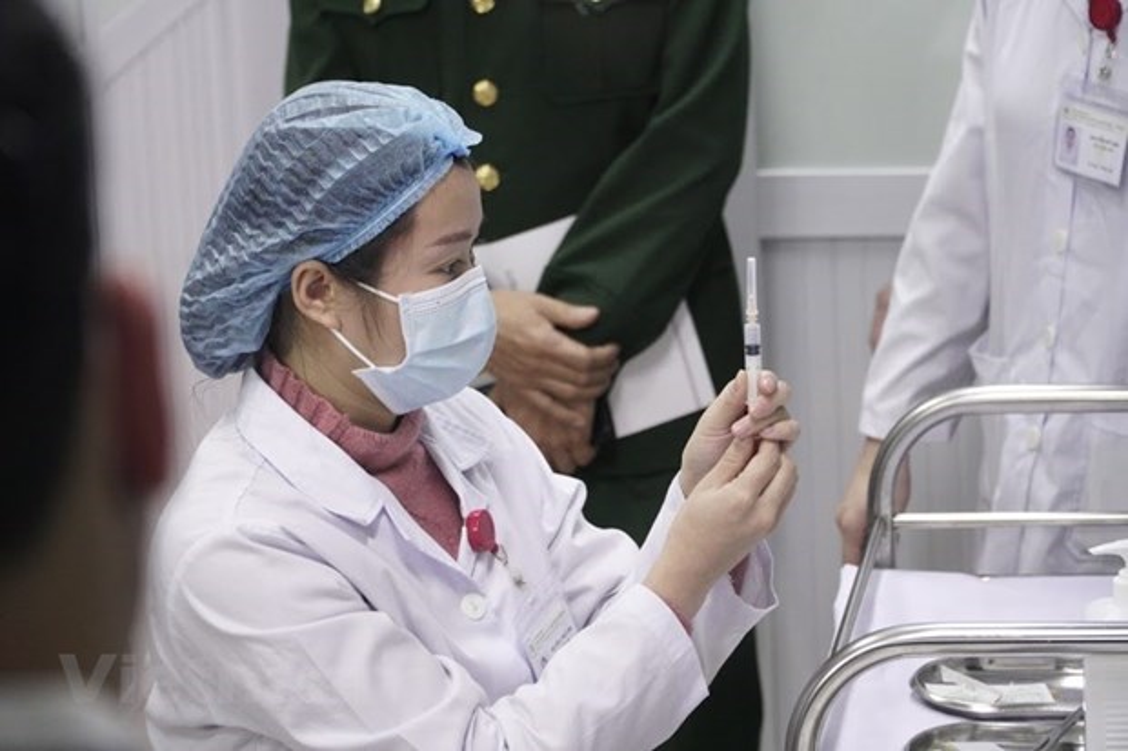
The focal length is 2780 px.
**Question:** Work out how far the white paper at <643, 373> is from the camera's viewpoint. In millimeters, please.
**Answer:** 2803mm or so.

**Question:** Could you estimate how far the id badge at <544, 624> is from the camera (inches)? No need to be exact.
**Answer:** Close to 78in.

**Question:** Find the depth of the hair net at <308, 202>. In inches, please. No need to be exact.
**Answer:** The hair net at <308, 202> sits about 75in away.

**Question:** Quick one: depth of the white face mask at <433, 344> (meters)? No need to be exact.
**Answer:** The depth is 1.95m.

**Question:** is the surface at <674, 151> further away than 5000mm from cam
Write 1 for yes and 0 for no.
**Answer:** 0

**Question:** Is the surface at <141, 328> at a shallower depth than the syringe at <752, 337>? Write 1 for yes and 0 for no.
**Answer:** 1

